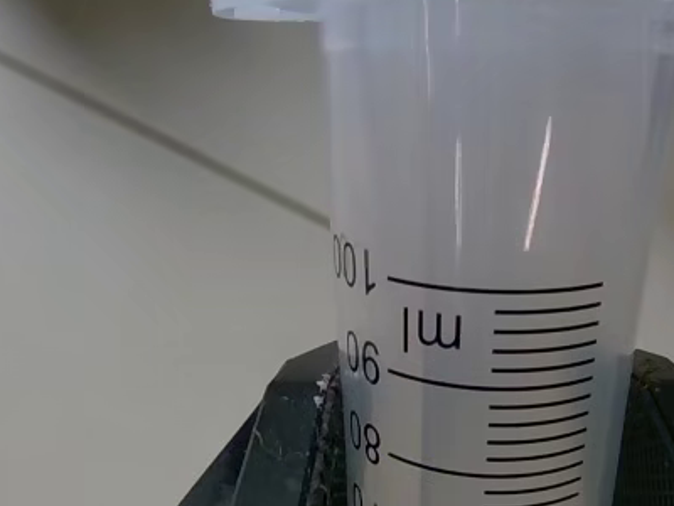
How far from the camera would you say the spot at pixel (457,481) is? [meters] 0.070 meters.
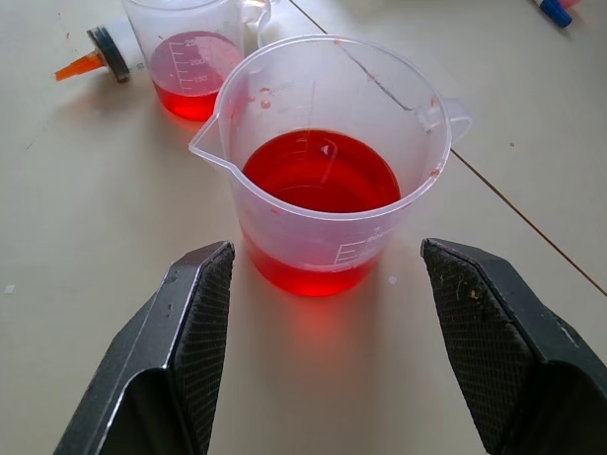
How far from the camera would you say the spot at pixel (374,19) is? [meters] 0.340 meters.
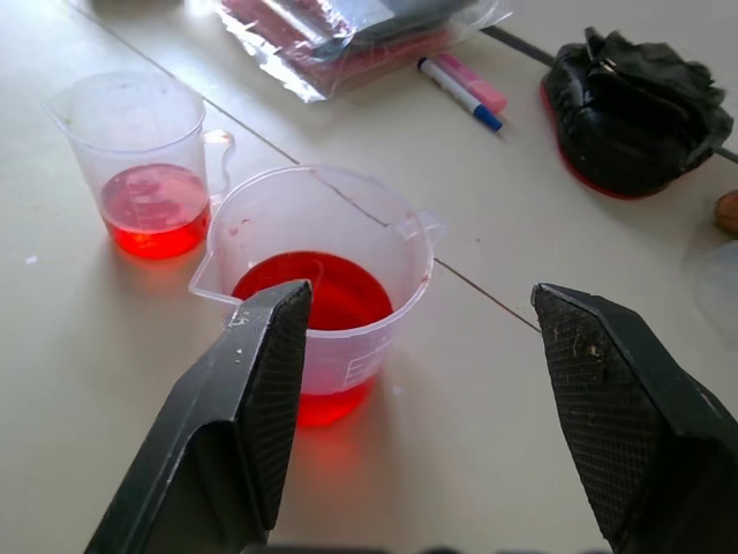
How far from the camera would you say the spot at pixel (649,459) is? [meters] 0.060 meters.
